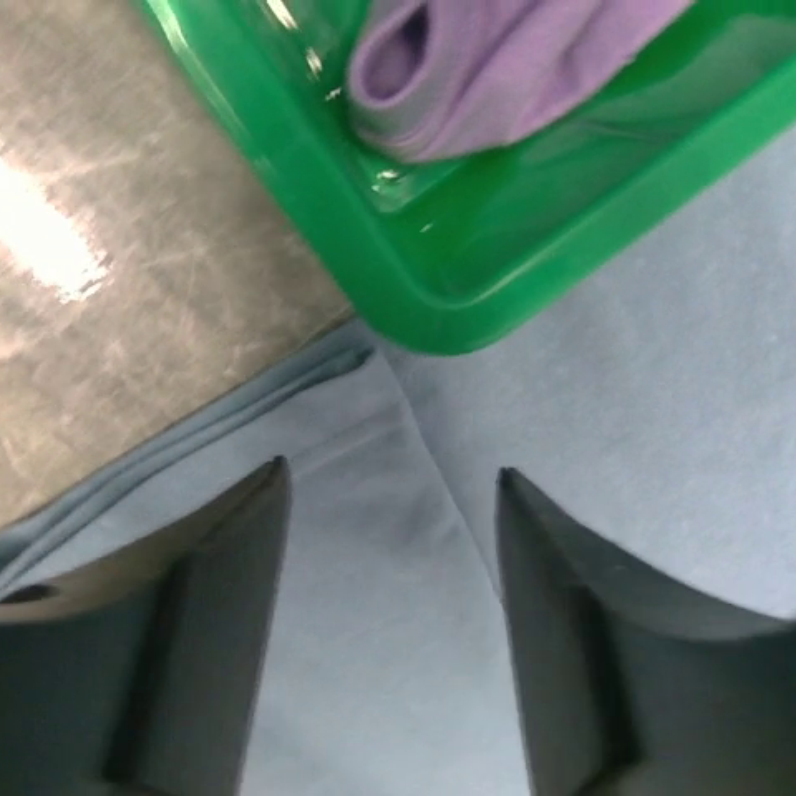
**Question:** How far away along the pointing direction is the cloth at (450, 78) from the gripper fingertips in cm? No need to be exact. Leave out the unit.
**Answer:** 6

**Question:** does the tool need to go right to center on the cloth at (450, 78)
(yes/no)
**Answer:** Yes

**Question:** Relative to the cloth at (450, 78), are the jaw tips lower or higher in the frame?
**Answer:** Lower

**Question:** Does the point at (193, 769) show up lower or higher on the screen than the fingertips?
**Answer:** Lower

